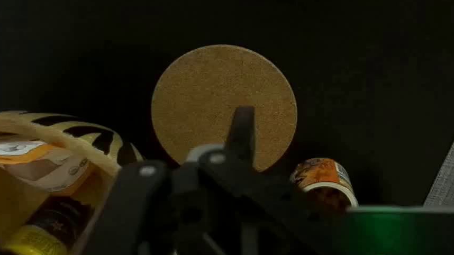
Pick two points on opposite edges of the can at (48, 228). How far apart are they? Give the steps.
Real size ≈ 5.3 cm
Edge pixels: (30, 217), (72, 244)
Size in the image = sqrt((72 - 30)^2 + (244 - 217)^2) = 50 px
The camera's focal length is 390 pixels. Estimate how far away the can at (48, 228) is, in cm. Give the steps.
Depth = focal length * real size / size in the image = 390 * 5.3 / 50 = 41.3 cm
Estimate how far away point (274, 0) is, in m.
0.458
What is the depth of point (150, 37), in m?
0.470
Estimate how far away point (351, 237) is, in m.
0.075
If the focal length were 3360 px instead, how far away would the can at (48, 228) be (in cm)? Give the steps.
Depth = focal length * real size / size in the image = 3360 * 5.3 / 50 = 356.2 cm
